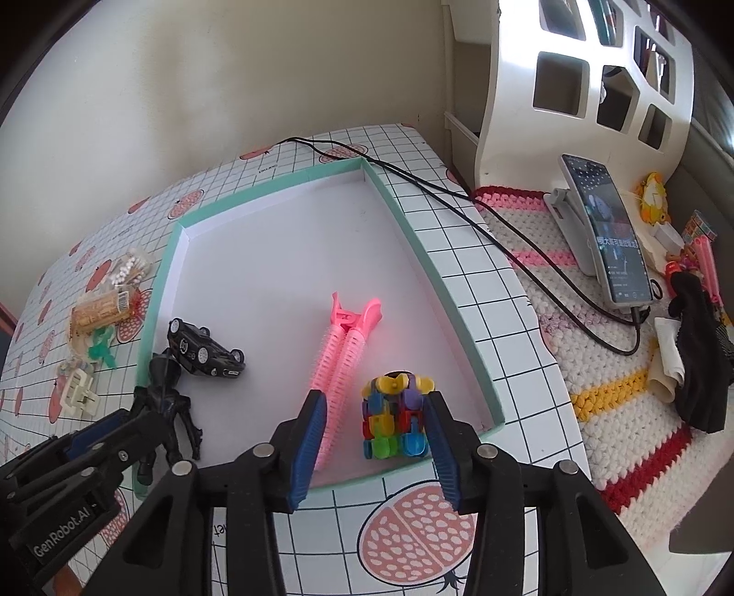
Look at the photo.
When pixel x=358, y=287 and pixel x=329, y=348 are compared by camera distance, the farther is pixel x=358, y=287.
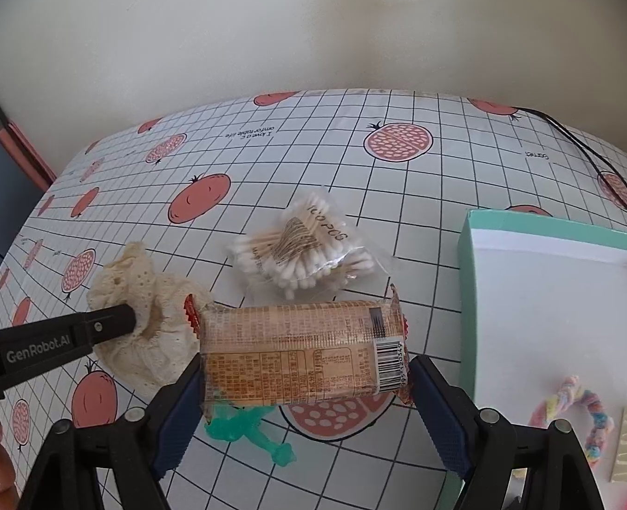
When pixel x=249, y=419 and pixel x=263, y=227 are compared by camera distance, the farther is pixel x=263, y=227.
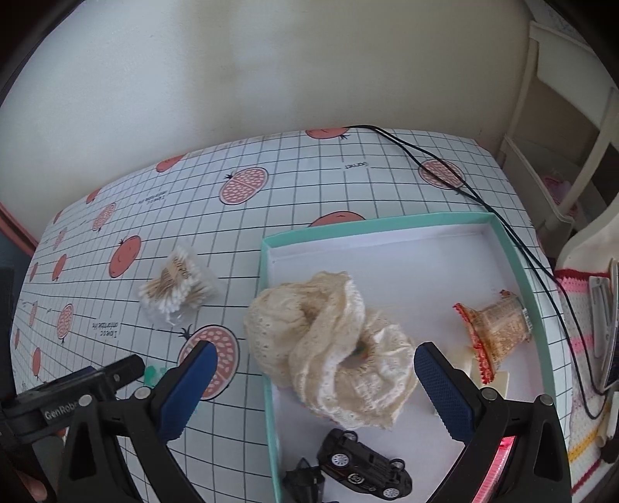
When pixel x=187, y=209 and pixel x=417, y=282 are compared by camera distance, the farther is pixel x=187, y=209.
